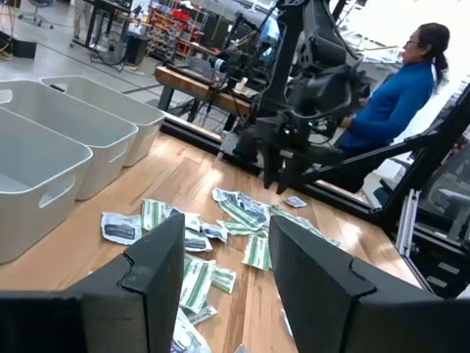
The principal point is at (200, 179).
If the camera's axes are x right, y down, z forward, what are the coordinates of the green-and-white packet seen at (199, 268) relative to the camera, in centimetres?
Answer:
-0.2, 9.9, 36.4
